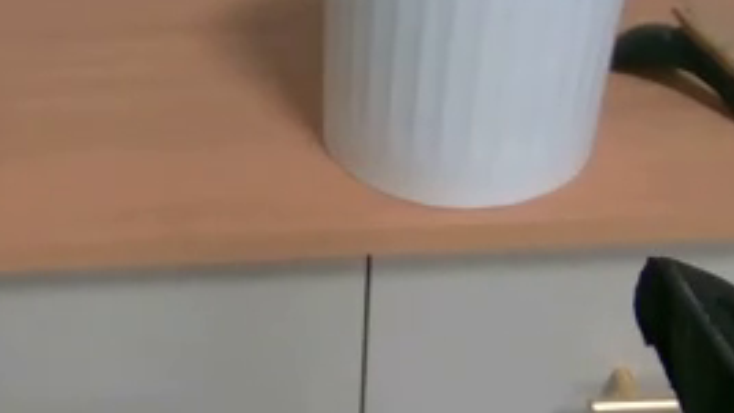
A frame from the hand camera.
**Judge whether the surface at (277,345) lies more than 120 cm away from the camera. (Y/N)**
N

**Depth reading at the surface at (138,31)? Reply in plain English.**
Approximately 58.1 cm.

**distance the surface at (428,214) and the surface at (587,263)
Reply in plain English.**
Around 9.0 cm, point to point.

**Give me the range from the camera to the surface at (36,228). Reply in plain English.**
Somewhere near 42.3 cm.

**What's the camera depth reading for the surface at (428,214)? Reply in plain English.**
Roughly 44.0 cm.

